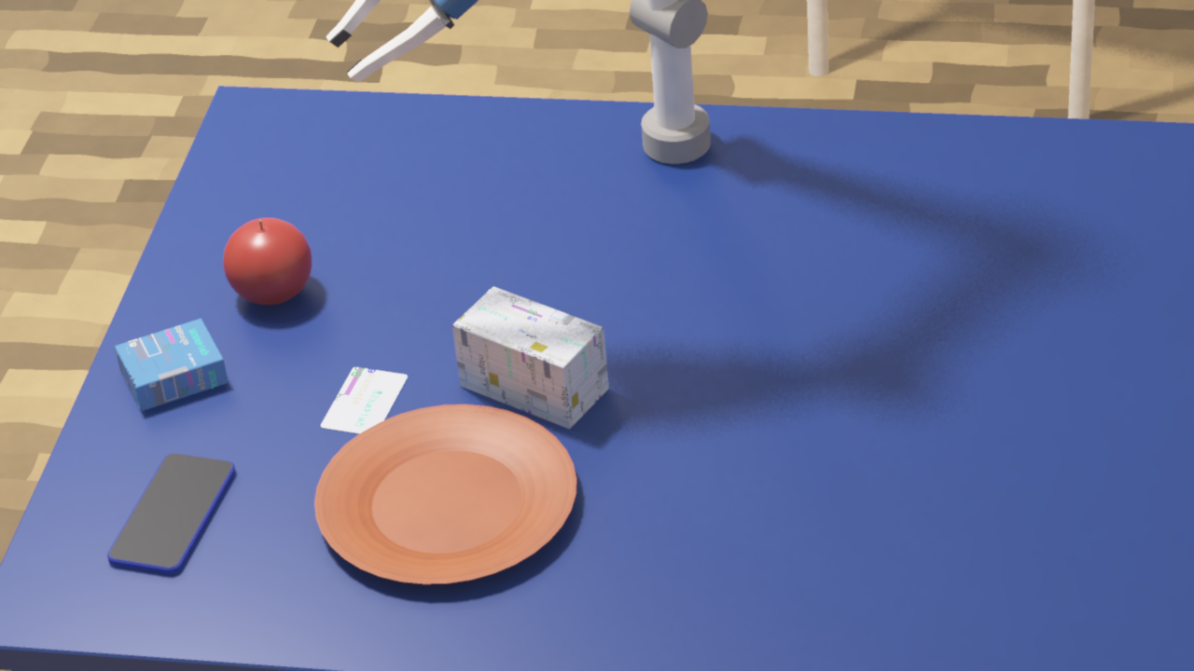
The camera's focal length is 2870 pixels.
[request] Give the depth of the box at (171, 364) relative to the camera.
[reply] 8.6 ft
[request] Distance, the phone at (172, 513) to the card at (364, 400)?
[reply] 0.7 ft
[request] Find the distance between the card at (364, 400) and the camera.
[reply] 8.6 ft
